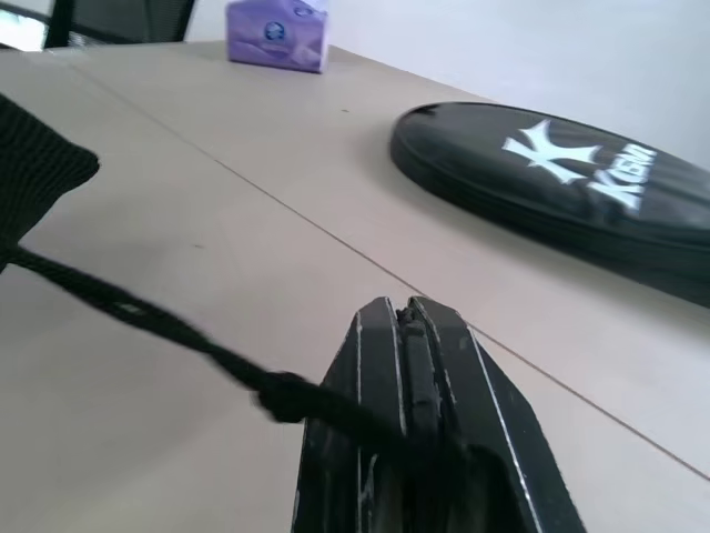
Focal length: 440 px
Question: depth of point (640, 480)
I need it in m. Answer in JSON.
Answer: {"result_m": 0.160}

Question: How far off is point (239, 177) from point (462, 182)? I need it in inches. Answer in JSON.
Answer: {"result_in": 6.1}

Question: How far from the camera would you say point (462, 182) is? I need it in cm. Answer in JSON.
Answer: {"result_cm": 29.9}

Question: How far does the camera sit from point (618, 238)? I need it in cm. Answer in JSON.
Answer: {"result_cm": 25.8}

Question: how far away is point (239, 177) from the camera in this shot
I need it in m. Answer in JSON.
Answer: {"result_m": 0.303}

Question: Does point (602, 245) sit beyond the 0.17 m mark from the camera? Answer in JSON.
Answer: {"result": true}

